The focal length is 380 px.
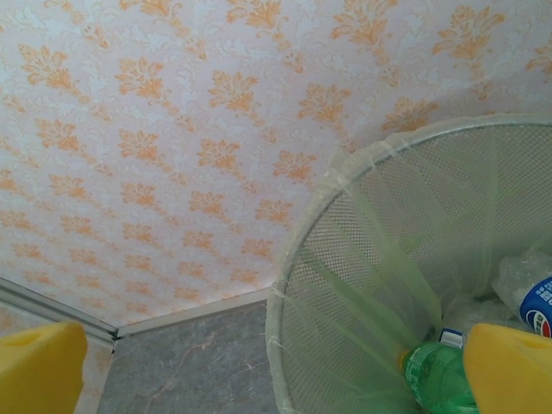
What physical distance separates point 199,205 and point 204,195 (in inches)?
0.89

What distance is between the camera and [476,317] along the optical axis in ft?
1.36

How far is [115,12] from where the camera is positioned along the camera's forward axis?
1.072 ft

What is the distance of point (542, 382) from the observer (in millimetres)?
69

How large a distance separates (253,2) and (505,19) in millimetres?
217

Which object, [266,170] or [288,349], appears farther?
[266,170]

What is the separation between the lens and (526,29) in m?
0.32

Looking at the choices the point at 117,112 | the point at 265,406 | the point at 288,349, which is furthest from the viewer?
the point at 265,406

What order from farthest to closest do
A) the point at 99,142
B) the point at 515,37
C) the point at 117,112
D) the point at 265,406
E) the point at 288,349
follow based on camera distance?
1. the point at 265,406
2. the point at 99,142
3. the point at 117,112
4. the point at 515,37
5. the point at 288,349

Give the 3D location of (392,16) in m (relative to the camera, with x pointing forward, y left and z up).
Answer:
(0.321, -0.101, 0.165)

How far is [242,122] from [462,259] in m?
0.28

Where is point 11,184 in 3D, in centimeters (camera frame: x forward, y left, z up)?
(51.1, 36.4, 3.1)

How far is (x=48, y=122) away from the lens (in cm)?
42.6

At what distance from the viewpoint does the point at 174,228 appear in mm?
578

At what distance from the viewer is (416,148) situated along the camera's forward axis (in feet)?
0.97

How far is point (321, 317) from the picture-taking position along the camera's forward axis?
12.17 inches

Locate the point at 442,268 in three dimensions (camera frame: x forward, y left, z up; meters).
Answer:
(0.395, -0.175, -0.064)

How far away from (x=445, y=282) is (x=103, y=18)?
1.413 feet

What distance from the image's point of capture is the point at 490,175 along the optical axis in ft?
0.98

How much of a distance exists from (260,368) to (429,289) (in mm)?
310

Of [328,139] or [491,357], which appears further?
[328,139]

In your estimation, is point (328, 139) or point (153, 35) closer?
point (153, 35)

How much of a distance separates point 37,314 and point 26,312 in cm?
1.9
